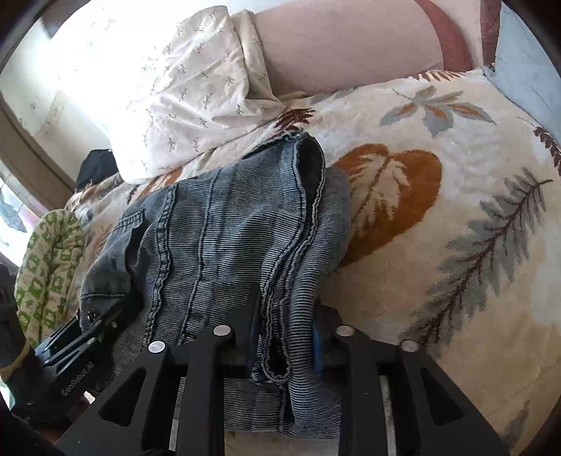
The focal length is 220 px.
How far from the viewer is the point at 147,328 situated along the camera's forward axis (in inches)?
4.30

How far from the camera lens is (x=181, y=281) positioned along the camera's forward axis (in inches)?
4.81

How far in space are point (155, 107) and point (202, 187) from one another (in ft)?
0.876

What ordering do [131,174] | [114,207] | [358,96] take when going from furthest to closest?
[114,207] > [131,174] > [358,96]

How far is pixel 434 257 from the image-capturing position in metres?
0.114

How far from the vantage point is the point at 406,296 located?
0.364ft

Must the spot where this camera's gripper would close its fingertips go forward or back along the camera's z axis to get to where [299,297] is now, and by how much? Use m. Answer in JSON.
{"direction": "back", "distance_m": 0.032}

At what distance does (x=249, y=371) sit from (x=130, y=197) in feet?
1.599

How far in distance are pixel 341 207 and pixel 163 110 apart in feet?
1.074

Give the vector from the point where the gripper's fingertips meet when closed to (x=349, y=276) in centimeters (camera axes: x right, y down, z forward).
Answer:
(4.5, -0.9, 0.4)

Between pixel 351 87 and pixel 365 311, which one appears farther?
pixel 351 87

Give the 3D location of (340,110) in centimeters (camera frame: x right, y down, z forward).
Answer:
(8.3, -16.8, 25.0)

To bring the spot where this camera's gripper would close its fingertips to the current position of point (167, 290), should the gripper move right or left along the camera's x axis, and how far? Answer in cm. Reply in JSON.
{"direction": "left", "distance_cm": 7.2}

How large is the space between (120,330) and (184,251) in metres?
0.082

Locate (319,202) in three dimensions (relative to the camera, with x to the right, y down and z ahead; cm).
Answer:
(2.4, -1.8, 12.5)

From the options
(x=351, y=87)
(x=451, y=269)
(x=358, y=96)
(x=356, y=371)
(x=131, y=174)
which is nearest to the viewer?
(x=356, y=371)

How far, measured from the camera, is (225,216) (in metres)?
0.128

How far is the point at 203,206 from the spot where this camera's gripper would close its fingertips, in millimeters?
75

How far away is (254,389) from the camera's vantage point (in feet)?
0.290

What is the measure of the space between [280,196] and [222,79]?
0.892 feet

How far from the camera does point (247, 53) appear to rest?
26.3 centimetres

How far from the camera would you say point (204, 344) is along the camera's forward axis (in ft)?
0.215

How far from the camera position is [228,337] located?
0.231 ft

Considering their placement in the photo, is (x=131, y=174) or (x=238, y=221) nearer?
(x=238, y=221)

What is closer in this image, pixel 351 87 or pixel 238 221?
pixel 238 221

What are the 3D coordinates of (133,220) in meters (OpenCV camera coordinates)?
(-0.128, -0.012, 0.159)

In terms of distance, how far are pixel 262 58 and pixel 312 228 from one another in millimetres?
336
